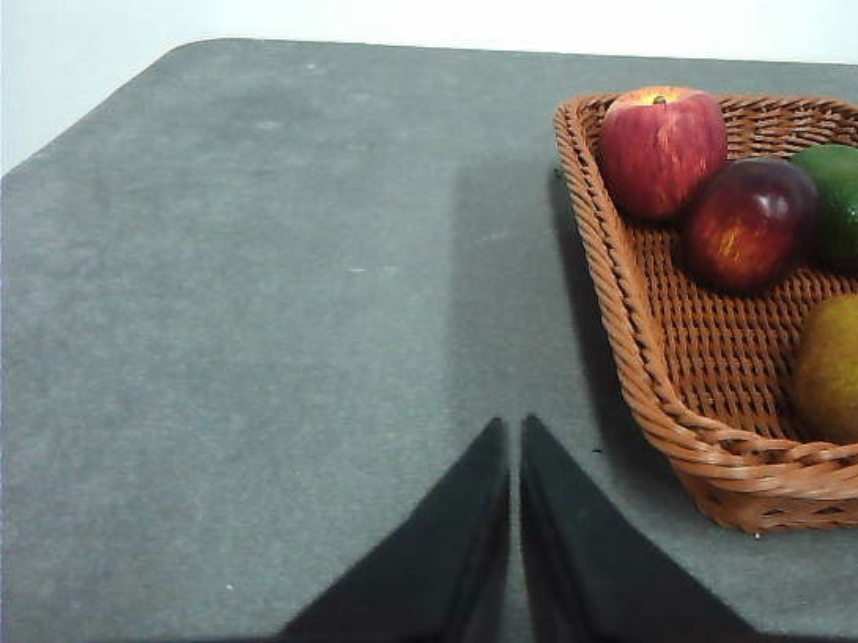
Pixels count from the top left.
> gripper aperture needed for the dark purple fruit at pixel x=747, y=221?
5.9 cm.
> Which of the two, the green fruit at pixel x=850, y=200 or the wicker basket, is further from the camera?
The green fruit.
> Give an estimate of the distance between the wicker basket at pixel x=663, y=405 and the dark purple fruit at pixel x=747, y=221.
14.1 cm.
> Estimate how far from the lens the red apple is.
36.5 cm.
